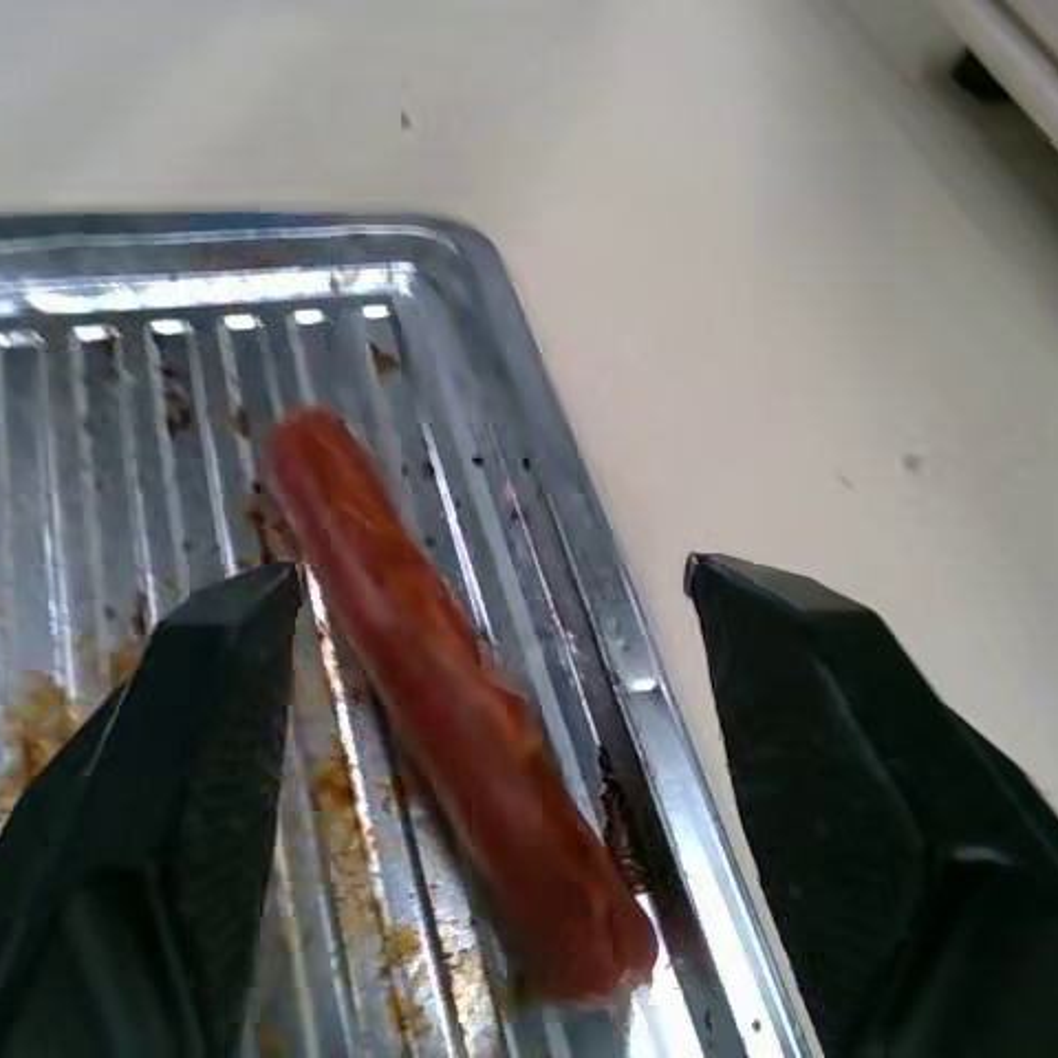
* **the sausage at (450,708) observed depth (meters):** 0.12
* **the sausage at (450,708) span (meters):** 0.10
